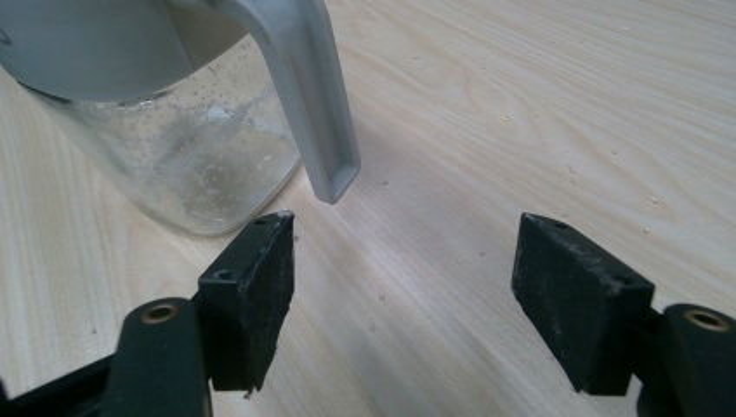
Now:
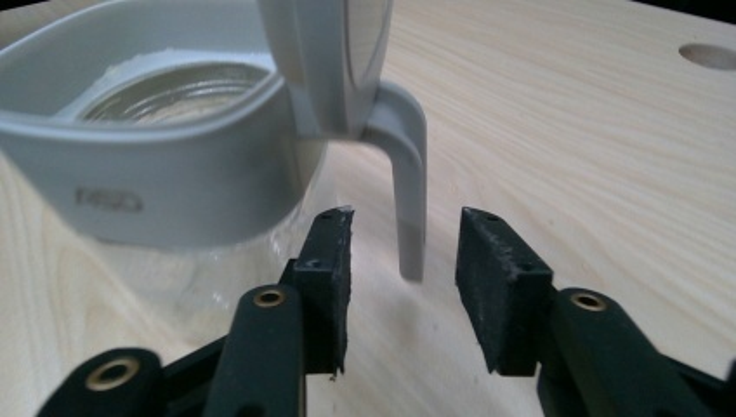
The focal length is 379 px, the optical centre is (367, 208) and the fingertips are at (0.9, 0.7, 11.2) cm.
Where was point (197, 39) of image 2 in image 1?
out of view
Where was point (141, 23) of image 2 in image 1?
out of view
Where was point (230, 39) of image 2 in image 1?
out of view
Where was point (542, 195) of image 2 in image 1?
[604, 124]
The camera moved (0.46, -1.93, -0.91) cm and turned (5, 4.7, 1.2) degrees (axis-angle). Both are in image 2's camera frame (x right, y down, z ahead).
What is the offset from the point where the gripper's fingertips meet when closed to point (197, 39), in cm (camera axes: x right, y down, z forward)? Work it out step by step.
Match in image 1: out of view, so can't triangulate
Depth by eye ≈ 12.8 cm
Right of the camera = (x - centre x) * depth / focal length = (197 - 367) * 12.8 / 379 = -5.7 cm
Down from the camera = (y - centre y) * depth / focal length = (39 - 208) * 12.8 / 379 = -5.7 cm
From the fingertips = (right, down, depth) - fingertips = (-5.7, -5.7, 12.8) - (0.9, 0.7, 11.2) = (-6.6, -6.4, 1.6) cm
Between the fingers? no
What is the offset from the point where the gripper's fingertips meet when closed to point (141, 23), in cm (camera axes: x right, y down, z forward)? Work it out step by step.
Match in image 1: out of view, so can't triangulate
Depth by eye ≈ 12.3 cm
Right of the camera = (x - centre x) * depth / focal length = (141 - 367) * 12.3 / 379 = -7.3 cm
Down from the camera = (y - centre y) * depth / focal length = (23 - 208) * 12.3 / 379 = -6.0 cm
From the fingertips = (right, down, depth) - fingertips = (-7.3, -6.0, 12.3) - (0.9, 0.7, 11.2) = (-8.2, -6.7, 1.1) cm
Between the fingers? no
